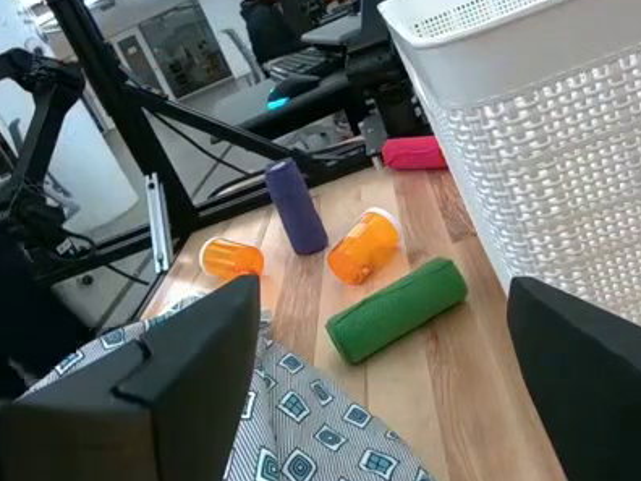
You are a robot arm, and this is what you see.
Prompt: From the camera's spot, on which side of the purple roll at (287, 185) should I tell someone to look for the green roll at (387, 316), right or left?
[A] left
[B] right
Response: [B]

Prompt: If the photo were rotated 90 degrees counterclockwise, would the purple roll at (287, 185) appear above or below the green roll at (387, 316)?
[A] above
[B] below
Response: [B]

